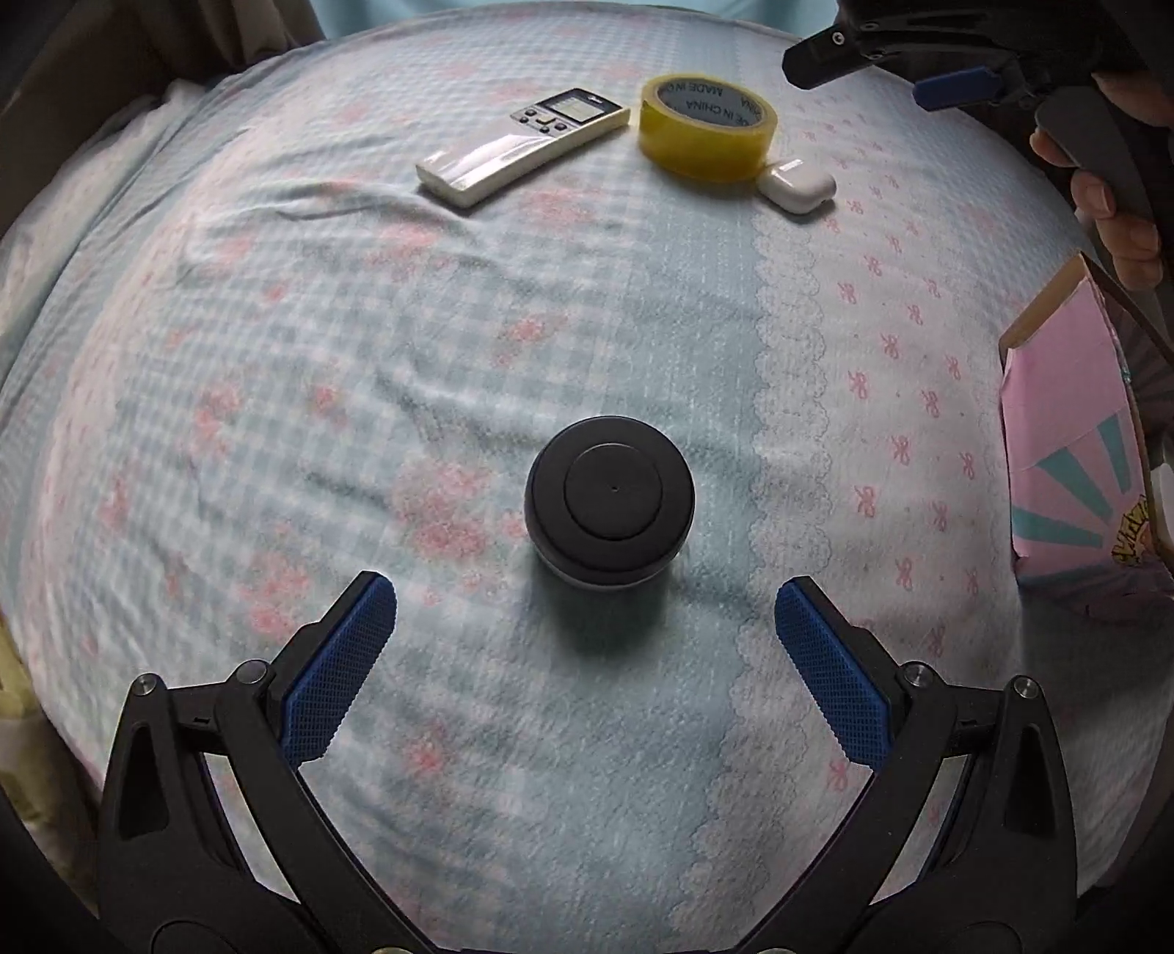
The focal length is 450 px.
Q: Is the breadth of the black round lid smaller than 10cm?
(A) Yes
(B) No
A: A
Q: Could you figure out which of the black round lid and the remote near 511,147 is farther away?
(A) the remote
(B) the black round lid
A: A
